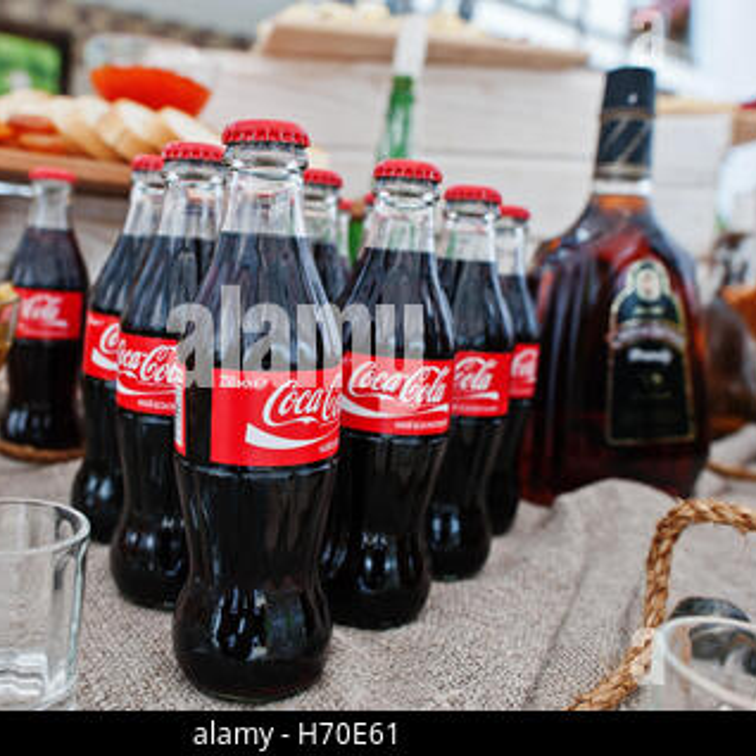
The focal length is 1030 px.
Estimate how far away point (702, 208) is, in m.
0.82
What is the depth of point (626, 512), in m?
0.53
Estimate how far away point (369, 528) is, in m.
0.42
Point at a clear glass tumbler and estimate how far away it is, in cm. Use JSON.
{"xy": [5, 605], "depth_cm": 34.0}
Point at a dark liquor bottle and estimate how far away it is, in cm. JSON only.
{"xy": [616, 326], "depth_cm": 57.6}
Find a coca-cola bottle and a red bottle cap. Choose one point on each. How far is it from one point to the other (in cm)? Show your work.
Coca-cola bottle: pixel (260, 436), depth: about 35.6 cm
Red bottle cap: pixel (265, 131), depth: about 35.2 cm
Offset across the image: about 10.4 cm
Depth offset = 35.6 - 35.2 = 0.4 cm
Straight-line distance = sqrt(offset across the image^2 + depth offset^2) = sqrt(10.4^2 + 0.4^2) = 10.4 cm
